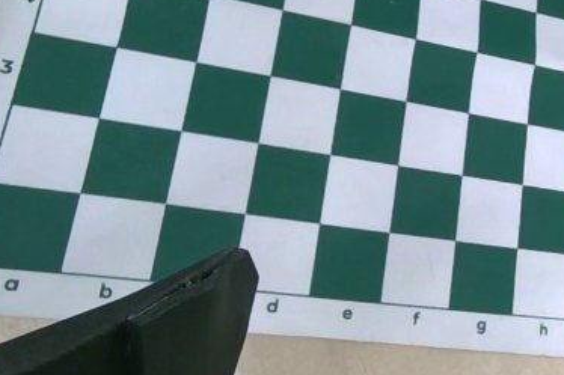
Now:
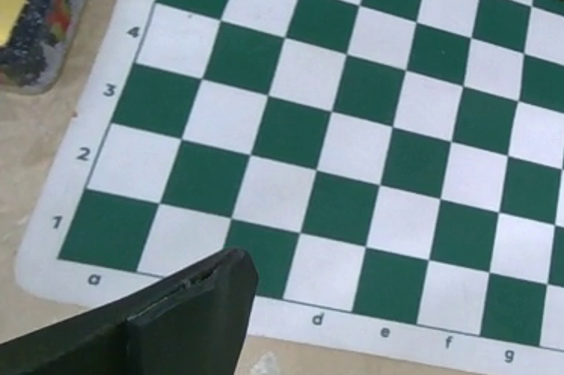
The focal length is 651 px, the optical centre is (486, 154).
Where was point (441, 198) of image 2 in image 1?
[398, 164]
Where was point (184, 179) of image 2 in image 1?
[107, 164]
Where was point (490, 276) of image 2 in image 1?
[457, 244]
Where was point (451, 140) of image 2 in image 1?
[406, 100]
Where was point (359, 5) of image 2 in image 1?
out of view
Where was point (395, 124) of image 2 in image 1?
[343, 86]
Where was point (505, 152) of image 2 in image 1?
[466, 110]
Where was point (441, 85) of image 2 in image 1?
[391, 39]
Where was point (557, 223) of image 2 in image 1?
[524, 183]
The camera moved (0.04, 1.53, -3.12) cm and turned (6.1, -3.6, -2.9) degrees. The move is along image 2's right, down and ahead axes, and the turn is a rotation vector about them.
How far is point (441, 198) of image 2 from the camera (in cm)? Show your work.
Same point in image 1: (398, 164)
Lens distortion: small
With the camera's turn undone = (398, 164) rotated by (-6.1, 3.6, 2.9) degrees = (437, 230)
Shift in y = 230 − 198 = 32 px
Pixels from centre = 230 − 154 = 76 px
Depth = (focal length × move down − pixels from centre × move ahead) / shift = (651 × 1.53 − 76 × (-3.12)) / 32 = (996.03 − (-237.12)) / 32 = 1233.15 / 32 = 38.5 cm
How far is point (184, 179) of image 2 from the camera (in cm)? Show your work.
Same point in image 1: (107, 164)
Lens distortion: small
With the camera's turn undone = (107, 164) rotated by (-6.1, 3.6, 2.9) degrees = (156, 214)
Shift in y = 214 − 179 = 35 px
Pixels from centre = 214 − 154 = 60 px
Depth = (focal length × move down − pixels from centre × move ahead) / shift = (651 × 1.53 − 60 × (-3.12)) / 35 = (996.03 − (-187.2)) / 35 = 1183.23 / 35 = 33.8 cm
